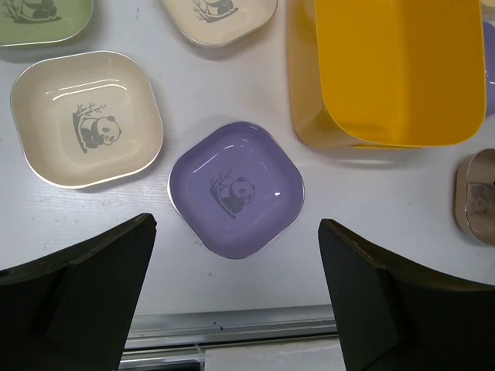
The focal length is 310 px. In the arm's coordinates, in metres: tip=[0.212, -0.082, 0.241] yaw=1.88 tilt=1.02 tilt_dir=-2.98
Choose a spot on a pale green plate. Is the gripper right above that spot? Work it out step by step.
Pale green plate: at (29, 22)
Where the gripper would land: (197, 223)
Offset right in the image ≈ -0.201 m
Offset up in the image ≈ 0.229 m
Image right, in the arm's axes = (cos(yaw), sin(yaw)) = (cos(1.88), sin(1.88)) = (-0.304, 0.953)
Image up, in the arm's axes = (-sin(yaw), cos(yaw)) = (-0.953, -0.304)
Move = offset right * image right + offset up * image up = -0.201 * (-0.304, 0.953) + 0.229 * (-0.953, -0.304) = (-0.157, -0.261) m
New position = tip + move = (0.212, -0.082) + (-0.157, -0.261) = (0.055, -0.343) m
Length of the move = sqrt((-0.157)^2 + (-0.261)^2) = 0.305 m
Lined up (within 0.02 m)? 0.305 >= 0.02, so no
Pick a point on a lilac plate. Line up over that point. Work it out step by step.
Lilac plate: at (236, 188)
Where the gripper would land: (197, 223)
Offset right in the image ≈ 0.048 m
Offset up in the image ≈ 0.045 m
Image right, in the arm's axes = (cos(yaw), sin(yaw)) = (cos(1.88), sin(1.88)) = (-0.304, 0.953)
Image up, in the arm's axes = (-sin(yaw), cos(yaw)) = (-0.953, -0.304)
Move = offset right * image right + offset up * image up = 0.048 * (-0.304, 0.953) + 0.045 * (-0.953, -0.304) = (-0.057, 0.032) m
New position = tip + move = (0.212, -0.082) + (-0.057, 0.032) = (0.155, -0.050) m
Length of the move = sqrt((-0.057)^2 + 0.032^2) = 0.065 m
Lined up already (within 0.02 m)? 0.065 >= 0.02, so no
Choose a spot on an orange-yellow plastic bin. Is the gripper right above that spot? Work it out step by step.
Orange-yellow plastic bin: at (387, 73)
Where the gripper would land: (197, 223)
Offset right in the image ≈ 0.274 m
Offset up in the image ≈ 0.226 m
Image right, in the arm's axes = (cos(yaw), sin(yaw)) = (cos(1.88), sin(1.88)) = (-0.304, 0.953)
Image up, in the arm's axes = (-sin(yaw), cos(yaw)) = (-0.953, -0.304)
Move = offset right * image right + offset up * image up = 0.274 * (-0.304, 0.953) + 0.226 * (-0.953, -0.304) = (-0.299, 0.192) m
New position = tip + move = (0.212, -0.082) + (-0.299, 0.192) = (-0.087, 0.110) m
Length of the move = sqrt((-0.299)^2 + 0.192^2) = 0.355 m
Lined up (within 0.02 m)? 0.355 >= 0.02, so no
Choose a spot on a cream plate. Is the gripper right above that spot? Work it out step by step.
Cream plate: at (85, 110)
Where the gripper would land: (197, 223)
Offset right in the image ≈ -0.135 m
Offset up in the image ≈ 0.131 m
Image right, in the arm's axes = (cos(yaw), sin(yaw)) = (cos(1.88), sin(1.88)) = (-0.304, 0.953)
Image up, in the arm's axes = (-sin(yaw), cos(yaw)) = (-0.953, -0.304)
Move = offset right * image right + offset up * image up = -0.135 * (-0.304, 0.953) + 0.131 * (-0.953, -0.304) = (-0.084, -0.168) m
New position = tip + move = (0.212, -0.082) + (-0.084, -0.168) = (0.128, -0.250) m
Length of the move = sqrt((-0.084)^2 + (-0.168)^2) = 0.188 m
Lined up (within 0.02 m)? 0.188 >= 0.02, so no
